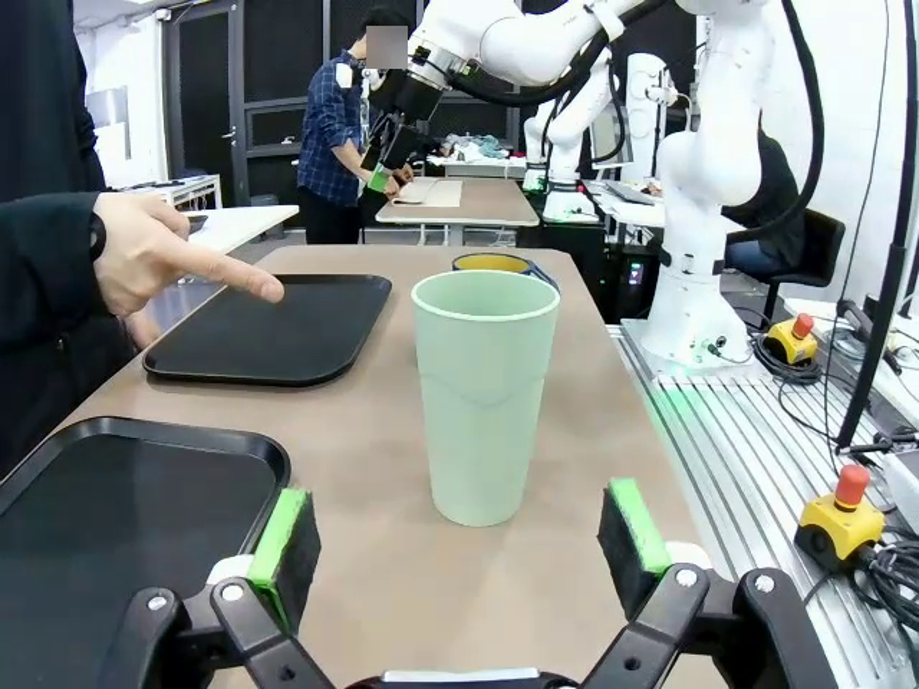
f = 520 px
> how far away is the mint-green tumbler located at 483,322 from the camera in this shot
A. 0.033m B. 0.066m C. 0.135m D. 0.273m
D.
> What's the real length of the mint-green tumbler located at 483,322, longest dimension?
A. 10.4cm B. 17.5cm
B.
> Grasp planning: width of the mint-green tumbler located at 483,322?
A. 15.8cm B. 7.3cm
B.
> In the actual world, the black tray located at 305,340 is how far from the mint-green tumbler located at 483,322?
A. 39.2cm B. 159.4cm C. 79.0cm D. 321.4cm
A.
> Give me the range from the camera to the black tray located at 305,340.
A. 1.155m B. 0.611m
B.
